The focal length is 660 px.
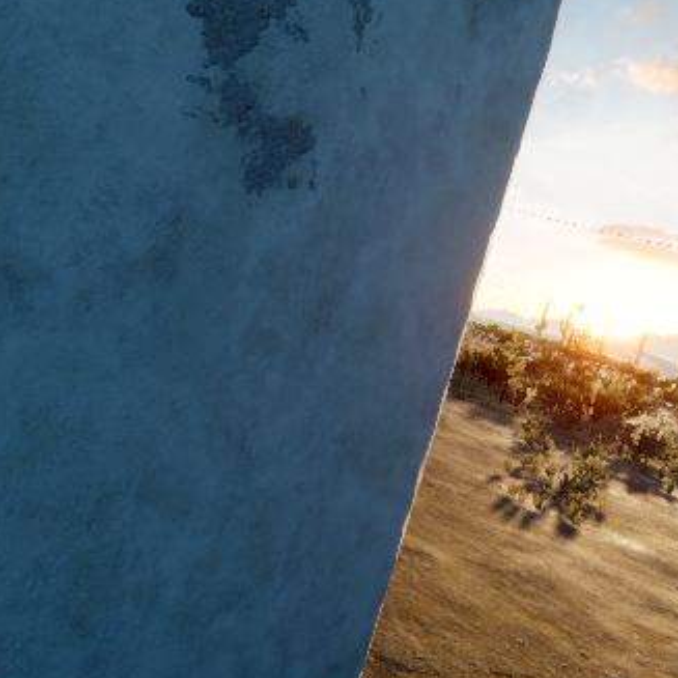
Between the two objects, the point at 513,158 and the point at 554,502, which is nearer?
the point at 513,158

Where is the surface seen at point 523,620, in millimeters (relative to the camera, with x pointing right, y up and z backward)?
(1892, -2945, -7769)

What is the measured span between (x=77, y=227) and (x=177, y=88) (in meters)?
0.47

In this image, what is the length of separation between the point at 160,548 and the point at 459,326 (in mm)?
1513

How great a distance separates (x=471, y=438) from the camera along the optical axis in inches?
709

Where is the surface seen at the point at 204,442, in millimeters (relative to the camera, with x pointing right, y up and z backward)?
(-442, -322, -2129)

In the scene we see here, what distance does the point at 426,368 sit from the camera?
2831mm

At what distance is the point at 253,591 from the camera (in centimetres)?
247

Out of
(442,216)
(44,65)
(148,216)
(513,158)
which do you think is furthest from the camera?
(513,158)

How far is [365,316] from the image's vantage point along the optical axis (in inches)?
98.3

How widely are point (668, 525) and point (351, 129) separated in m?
15.5

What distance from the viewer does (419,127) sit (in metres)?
2.43

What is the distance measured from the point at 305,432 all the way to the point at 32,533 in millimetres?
984

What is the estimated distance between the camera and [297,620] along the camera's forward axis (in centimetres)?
268

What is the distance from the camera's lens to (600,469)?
1799 centimetres

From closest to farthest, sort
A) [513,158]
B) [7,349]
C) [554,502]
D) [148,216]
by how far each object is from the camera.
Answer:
[7,349], [148,216], [513,158], [554,502]

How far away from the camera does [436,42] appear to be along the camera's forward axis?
238cm

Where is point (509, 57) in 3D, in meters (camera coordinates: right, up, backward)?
(0.67, 1.15, -2.68)

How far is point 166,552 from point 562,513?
12336 mm

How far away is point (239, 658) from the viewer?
2509 millimetres

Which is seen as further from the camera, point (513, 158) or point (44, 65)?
point (513, 158)

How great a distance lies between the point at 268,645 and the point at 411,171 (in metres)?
1.85

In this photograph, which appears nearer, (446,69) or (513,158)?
(446,69)
